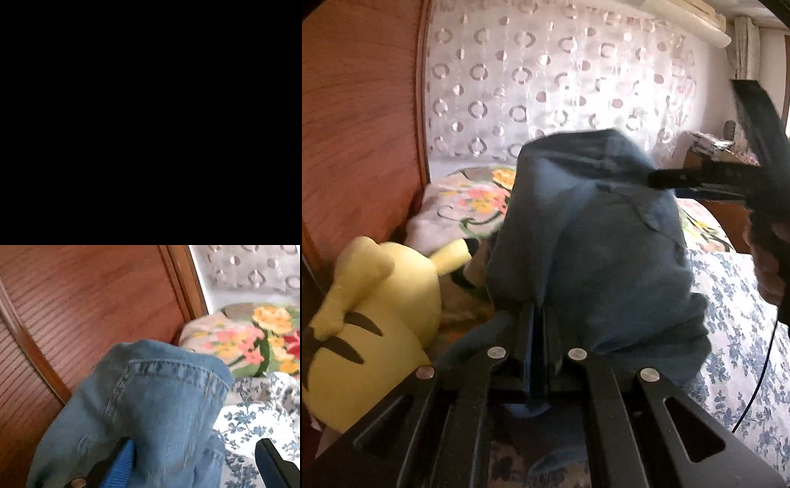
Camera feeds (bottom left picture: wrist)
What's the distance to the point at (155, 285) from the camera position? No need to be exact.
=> I'd say 32 inches.
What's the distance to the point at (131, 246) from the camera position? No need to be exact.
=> I'd say 28 inches.
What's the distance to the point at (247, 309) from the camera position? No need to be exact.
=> I'd say 34 inches.
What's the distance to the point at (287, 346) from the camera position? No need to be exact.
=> I'd say 23 inches.
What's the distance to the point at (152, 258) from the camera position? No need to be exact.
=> I'd say 31 inches.
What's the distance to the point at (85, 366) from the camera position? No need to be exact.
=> I'd say 26 inches.
